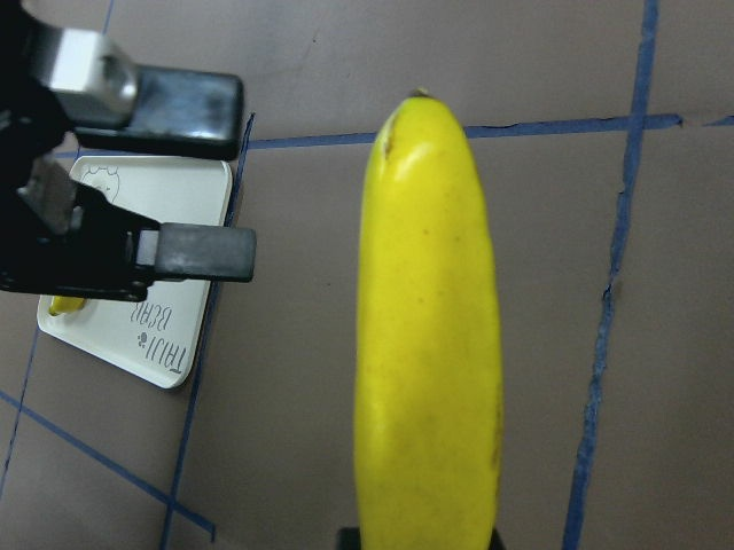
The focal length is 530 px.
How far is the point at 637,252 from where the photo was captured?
1.126 feet

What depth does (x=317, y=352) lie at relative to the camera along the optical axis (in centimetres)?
48.6

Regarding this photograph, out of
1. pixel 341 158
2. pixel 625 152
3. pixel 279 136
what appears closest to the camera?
pixel 625 152

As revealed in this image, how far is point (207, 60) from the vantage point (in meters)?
0.667

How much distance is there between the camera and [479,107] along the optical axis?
0.428m

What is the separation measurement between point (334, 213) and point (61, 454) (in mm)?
535

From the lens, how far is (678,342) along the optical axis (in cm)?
32.2

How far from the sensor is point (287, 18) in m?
0.588

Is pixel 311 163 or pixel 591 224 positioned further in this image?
pixel 311 163

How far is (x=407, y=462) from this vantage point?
115mm

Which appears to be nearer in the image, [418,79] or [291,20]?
[418,79]

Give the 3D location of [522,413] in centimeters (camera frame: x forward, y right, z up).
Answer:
(36.9, 10.7, -9.8)

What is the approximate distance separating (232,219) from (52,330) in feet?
1.294

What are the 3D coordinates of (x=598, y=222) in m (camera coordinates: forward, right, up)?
(0.360, 0.156, 0.034)

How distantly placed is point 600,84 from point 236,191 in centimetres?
38.0

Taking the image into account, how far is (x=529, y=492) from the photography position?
358 mm

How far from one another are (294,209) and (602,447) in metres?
0.346

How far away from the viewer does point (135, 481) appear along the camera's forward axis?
0.613 meters

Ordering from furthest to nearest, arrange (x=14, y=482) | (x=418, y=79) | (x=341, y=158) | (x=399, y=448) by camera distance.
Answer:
1. (x=14, y=482)
2. (x=341, y=158)
3. (x=418, y=79)
4. (x=399, y=448)

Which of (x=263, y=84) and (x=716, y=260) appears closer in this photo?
(x=716, y=260)

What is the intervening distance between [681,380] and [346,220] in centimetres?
29.4

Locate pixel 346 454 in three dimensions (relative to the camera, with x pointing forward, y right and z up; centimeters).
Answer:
(44.9, -1.8, -15.4)

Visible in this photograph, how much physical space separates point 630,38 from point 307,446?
410mm
